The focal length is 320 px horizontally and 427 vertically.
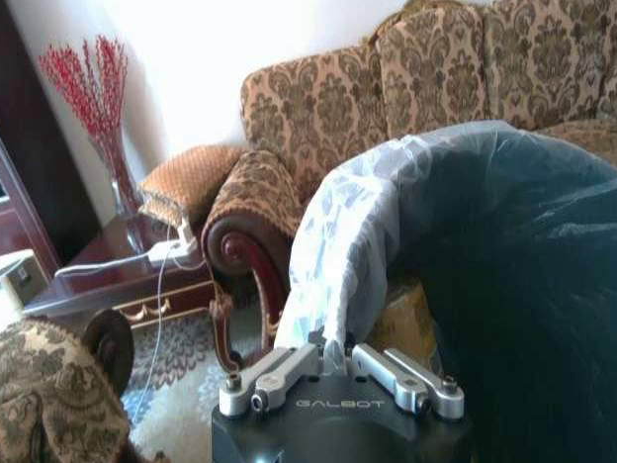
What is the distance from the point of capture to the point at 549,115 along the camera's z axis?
5.376 feet

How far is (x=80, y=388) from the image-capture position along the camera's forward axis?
0.786 metres

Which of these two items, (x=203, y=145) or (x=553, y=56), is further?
(x=203, y=145)

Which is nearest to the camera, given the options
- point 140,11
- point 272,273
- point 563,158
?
point 563,158

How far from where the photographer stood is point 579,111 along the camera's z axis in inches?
64.23

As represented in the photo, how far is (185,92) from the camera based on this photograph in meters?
1.925

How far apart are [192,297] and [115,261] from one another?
1.408ft

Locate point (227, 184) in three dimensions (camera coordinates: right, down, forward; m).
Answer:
(-0.355, -0.156, 1.424)

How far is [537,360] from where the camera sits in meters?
0.269

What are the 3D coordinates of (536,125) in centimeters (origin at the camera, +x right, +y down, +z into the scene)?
(118.8, -41.6, 165.2)

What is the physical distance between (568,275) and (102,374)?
97.0cm

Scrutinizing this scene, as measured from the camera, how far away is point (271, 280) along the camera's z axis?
129.3 cm

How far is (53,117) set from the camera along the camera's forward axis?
1905 mm

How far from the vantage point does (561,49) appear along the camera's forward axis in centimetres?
157.9

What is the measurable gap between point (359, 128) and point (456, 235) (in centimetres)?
147.2

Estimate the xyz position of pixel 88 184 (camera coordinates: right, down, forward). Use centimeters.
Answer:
(-140.4, -22.6, 206.7)

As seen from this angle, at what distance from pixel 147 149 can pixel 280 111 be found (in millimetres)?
929

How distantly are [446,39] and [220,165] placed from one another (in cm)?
124.4

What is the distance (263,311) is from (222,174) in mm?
625

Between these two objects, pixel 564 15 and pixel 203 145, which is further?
pixel 203 145

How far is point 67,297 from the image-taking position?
4.657 ft

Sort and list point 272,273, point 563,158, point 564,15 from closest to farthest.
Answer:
point 563,158, point 272,273, point 564,15

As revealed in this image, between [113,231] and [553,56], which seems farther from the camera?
[113,231]
